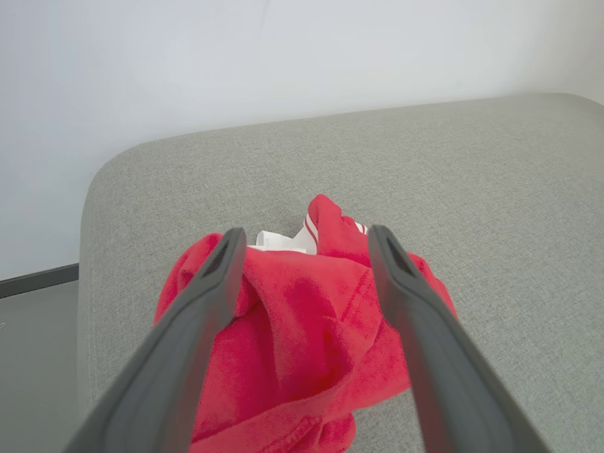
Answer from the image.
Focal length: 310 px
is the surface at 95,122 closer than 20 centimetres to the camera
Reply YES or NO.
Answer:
NO
